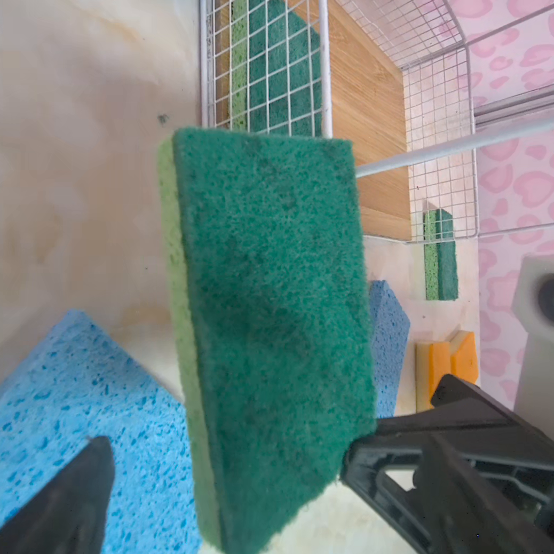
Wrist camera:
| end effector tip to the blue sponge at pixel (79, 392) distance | 8.3 cm |
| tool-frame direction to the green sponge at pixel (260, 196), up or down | up |
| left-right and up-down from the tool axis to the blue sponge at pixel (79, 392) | 7.0 cm to the left / 2.0 cm down |
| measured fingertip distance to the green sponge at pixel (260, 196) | 6.8 cm |
